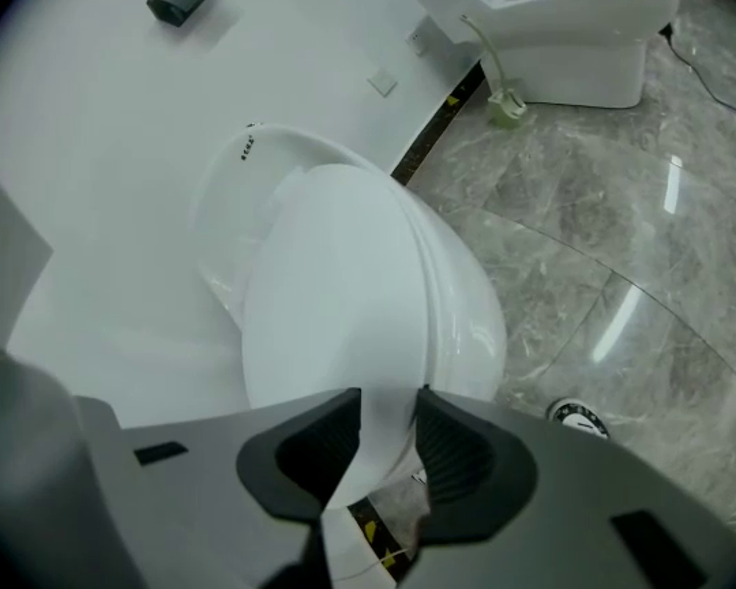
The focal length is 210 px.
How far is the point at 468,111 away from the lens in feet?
2.19

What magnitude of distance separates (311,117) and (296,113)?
50 mm

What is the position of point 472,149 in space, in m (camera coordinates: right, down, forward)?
(0.379, -0.545, 0.617)

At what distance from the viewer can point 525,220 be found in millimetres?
445

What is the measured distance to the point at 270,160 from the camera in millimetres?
332

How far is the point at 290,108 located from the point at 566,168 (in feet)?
2.74

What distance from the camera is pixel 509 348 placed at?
41.2 cm

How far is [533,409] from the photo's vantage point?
1.101 feet

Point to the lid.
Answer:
(344, 296)

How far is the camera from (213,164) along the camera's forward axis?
1.052ft

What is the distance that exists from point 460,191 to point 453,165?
0.14 m

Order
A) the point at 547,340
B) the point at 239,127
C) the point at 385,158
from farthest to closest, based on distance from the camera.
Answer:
1. the point at 385,158
2. the point at 239,127
3. the point at 547,340

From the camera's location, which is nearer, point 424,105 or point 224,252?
point 224,252

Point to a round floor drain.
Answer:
(575, 417)

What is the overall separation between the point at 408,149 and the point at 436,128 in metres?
0.18

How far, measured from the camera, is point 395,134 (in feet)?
2.24

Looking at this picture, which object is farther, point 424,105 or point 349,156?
point 424,105

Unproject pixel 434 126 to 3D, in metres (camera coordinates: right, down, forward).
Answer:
(0.270, -0.727, 0.711)

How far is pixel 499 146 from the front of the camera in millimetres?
535
